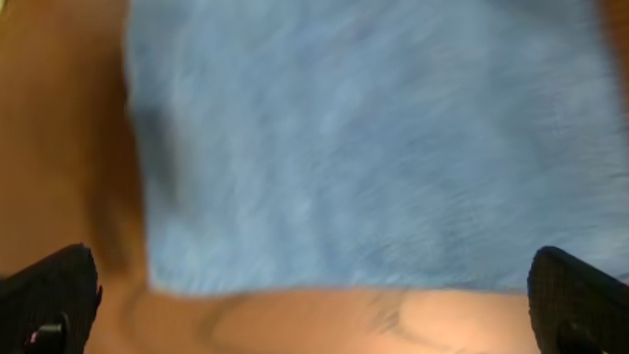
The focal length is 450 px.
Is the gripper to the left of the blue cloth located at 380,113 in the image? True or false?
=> True
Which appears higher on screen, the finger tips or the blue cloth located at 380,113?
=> The blue cloth located at 380,113
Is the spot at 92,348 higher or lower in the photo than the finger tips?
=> Lower
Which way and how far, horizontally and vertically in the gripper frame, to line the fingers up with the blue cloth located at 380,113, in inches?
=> Right by 1.4 in / down by 0.9 in
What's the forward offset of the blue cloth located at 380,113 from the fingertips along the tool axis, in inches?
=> 5.4 in
